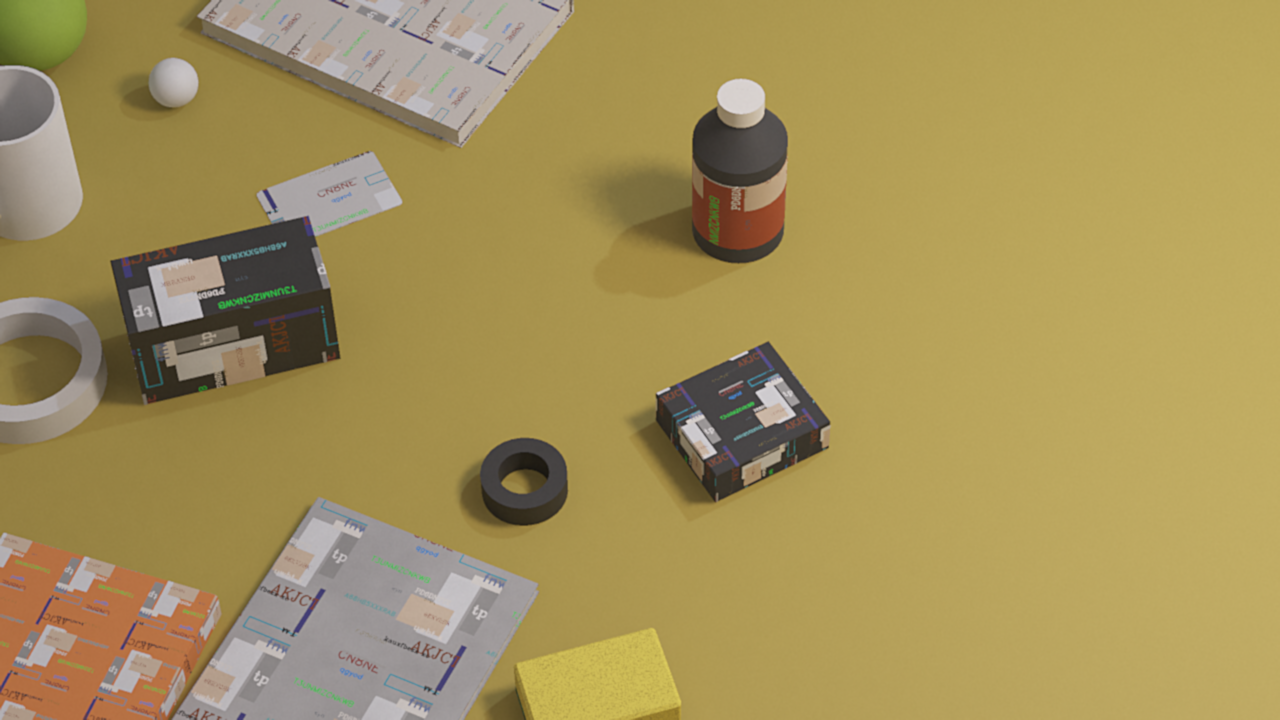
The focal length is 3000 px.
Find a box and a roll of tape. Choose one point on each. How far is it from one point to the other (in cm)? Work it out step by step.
Box: at (742, 421), depth ≈ 187.6 cm
Roll of tape: at (526, 503), depth ≈ 185.3 cm
Offset across the image ≈ 14.3 cm
Depth offset = 187.6 - 185.3 = 2.3 cm
Straight-line distance = sqrt(offset across the image^2 + depth offset^2) = sqrt(14.3^2 + 2.3^2) = 14.5 cm
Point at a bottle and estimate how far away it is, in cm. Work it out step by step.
Pixel: (739, 176)
Opposite edges: (692, 171), (786, 171)
Size in pixels = 786 - 692 = 94 px
Actual size ≈ 6.1 cm
Depth = focal length * actual size / size in pixels = 3000 * 6.1 / 94 = 194.7 cm
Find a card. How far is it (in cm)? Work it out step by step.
Pixel: (333, 194)
Opposite edges: (270, 220), (387, 176)
Size in pixels = sqrt((387 - 270)^2 + (220 - 176)^2) = 125 px
Actual size ≈ 8.6 cm
Depth = focal length * actual size / size in pixels = 3000 * 8.6 / 125 = 206.4 cm
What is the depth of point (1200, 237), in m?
2.003
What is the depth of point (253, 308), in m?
1.883
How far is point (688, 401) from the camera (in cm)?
188.6
